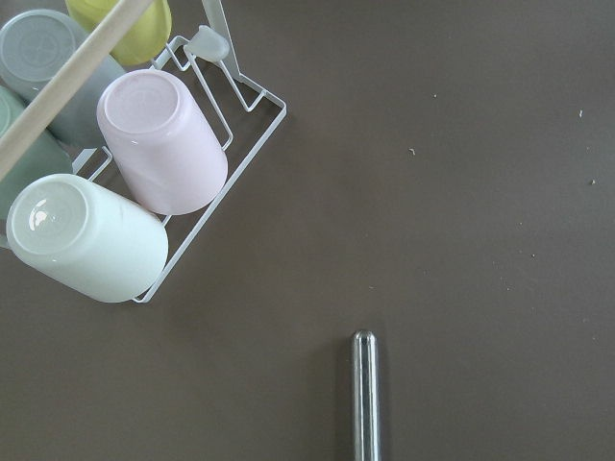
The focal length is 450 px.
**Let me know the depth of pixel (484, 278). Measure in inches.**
It's about 16 in away.

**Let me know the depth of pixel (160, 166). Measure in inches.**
It's about 11 in away.

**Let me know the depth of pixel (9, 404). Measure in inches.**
It's about 15 in away.

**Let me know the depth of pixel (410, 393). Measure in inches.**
It's about 16 in away.

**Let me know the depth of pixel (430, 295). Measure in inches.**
It's about 16 in away.

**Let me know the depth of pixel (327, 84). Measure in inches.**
It's about 18 in away.

